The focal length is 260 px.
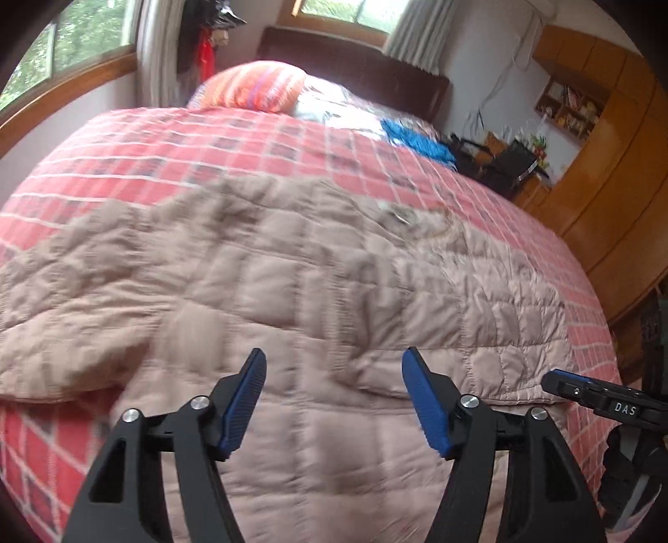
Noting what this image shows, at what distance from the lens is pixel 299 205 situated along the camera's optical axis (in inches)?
9.77

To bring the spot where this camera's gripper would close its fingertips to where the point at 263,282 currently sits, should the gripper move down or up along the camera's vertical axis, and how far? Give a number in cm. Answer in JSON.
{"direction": "up", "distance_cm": 3.7}

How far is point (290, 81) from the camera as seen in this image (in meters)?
0.997

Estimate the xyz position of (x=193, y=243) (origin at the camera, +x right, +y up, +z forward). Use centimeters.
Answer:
(-12.0, 3.6, 19.5)

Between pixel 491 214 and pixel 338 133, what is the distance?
1.138ft

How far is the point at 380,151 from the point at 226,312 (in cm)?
41.8

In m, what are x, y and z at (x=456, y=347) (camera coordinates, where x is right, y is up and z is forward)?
(0.103, -0.052, 0.193)

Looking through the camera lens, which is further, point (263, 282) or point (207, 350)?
point (263, 282)

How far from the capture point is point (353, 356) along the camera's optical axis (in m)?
0.176

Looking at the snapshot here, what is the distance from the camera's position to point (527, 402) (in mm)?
185

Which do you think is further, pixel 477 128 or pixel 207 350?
pixel 477 128

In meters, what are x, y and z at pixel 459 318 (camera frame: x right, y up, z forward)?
(0.112, -0.030, 0.207)

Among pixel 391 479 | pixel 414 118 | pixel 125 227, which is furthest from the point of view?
pixel 414 118

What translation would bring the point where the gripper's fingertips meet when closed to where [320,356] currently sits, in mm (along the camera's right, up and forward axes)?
(-8, -13, 39)

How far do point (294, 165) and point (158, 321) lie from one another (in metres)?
0.271

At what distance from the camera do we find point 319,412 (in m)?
0.146

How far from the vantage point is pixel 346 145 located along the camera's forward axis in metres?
0.413

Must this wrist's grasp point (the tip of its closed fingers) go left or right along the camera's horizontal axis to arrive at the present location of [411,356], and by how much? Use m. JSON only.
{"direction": "right", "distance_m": 0.034}

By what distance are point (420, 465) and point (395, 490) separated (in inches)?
1.03

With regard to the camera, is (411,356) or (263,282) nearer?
(411,356)

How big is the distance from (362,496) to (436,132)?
8.513 ft

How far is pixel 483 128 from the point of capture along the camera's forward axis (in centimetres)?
206.3

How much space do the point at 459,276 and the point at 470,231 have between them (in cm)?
11.7

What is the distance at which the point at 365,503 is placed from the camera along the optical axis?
119mm

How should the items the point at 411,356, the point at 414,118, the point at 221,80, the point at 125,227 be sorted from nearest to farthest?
the point at 411,356, the point at 125,227, the point at 221,80, the point at 414,118

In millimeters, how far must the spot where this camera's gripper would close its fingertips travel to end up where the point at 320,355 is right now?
42

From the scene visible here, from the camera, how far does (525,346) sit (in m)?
0.218
